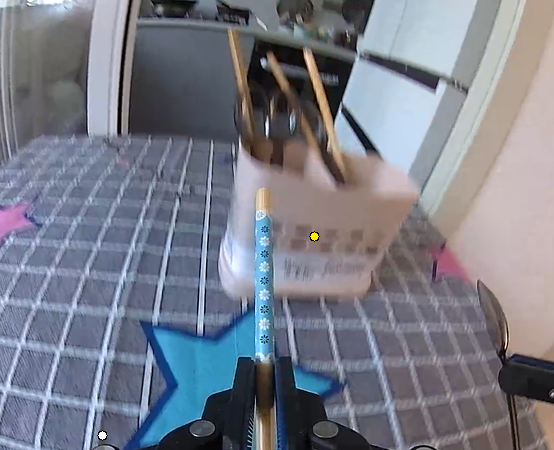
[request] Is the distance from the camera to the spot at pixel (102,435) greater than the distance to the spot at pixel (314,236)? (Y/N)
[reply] N
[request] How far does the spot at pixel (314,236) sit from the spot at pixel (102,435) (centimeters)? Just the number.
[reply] 21.9
